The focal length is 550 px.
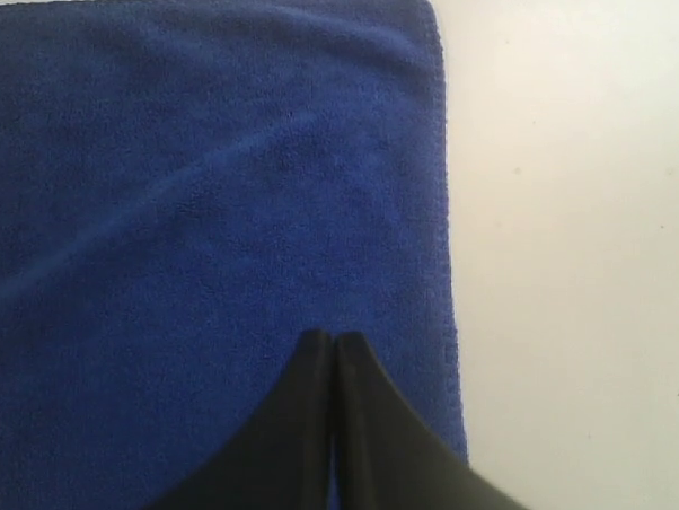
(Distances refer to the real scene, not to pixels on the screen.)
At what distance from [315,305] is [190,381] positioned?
5.1cm

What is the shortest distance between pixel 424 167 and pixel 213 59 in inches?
3.80

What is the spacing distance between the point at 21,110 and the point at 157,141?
5.4 centimetres

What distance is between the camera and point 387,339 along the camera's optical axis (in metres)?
0.20

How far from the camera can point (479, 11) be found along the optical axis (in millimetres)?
237

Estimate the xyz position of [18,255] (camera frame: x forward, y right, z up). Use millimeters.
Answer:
(201, -116, 0)

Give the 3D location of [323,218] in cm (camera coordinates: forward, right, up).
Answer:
(21.1, -0.6, 1.4)

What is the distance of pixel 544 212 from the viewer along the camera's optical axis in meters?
0.22

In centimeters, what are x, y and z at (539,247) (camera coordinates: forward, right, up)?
(21.5, 7.7, 0.3)

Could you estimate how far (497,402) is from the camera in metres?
0.20

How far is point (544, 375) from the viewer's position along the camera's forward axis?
20.5 centimetres

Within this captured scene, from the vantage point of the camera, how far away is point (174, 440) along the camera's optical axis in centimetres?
19.0

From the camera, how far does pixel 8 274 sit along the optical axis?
0.20m

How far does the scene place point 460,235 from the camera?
215mm

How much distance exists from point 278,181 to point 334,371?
12.7cm

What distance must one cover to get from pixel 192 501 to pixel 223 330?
0.14 meters

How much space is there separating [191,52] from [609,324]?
0.19 metres

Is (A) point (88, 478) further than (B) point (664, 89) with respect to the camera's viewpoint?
No

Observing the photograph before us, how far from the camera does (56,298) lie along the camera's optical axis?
198 millimetres
